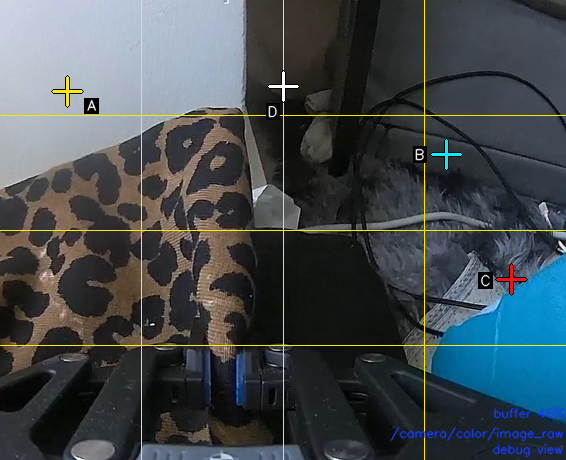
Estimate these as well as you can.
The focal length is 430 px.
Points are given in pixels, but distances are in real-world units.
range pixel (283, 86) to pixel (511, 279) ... 32.4 centimeters
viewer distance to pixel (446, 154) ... 42.4 centimeters
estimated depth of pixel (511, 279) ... 34.0 centimeters
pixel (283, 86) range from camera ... 48.6 centimeters
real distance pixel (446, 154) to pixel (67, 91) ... 36.3 centimeters
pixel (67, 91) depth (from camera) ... 19.7 centimeters
